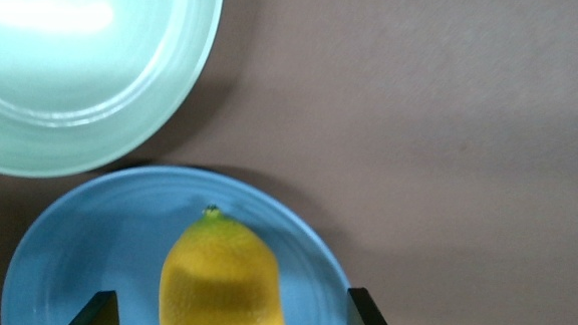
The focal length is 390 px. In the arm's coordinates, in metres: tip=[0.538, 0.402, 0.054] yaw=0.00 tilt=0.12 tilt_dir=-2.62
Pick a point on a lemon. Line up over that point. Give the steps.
Lemon: at (222, 318)
Going straight down, the gripper lands at: (234, 292)
Error right in the image ≈ -0.005 m
Error up in the image ≈ -0.010 m
Image right, in the arm's axes = (cos(yaw), sin(yaw)) = (cos(0.00), sin(0.00)) = (1.000, 0.000)
Image up, in the arm's axes = (-sin(yaw), cos(yaw)) = (0.000, 1.000)
Move = error right * image right + error up * image up = -0.005 * (1.000, 0.000) + (-0.010) * (0.000, 1.000) = (-0.005, -0.010) m
Target = tip + move = (0.538, 0.402) + (-0.005, -0.010) = (0.533, 0.392) m
Length of the move = sqrt((-0.005)^2 + (-0.010)^2) = 0.011 m
Lined up before moving (within 0.02 m)? 0.011 < 0.02, so yes
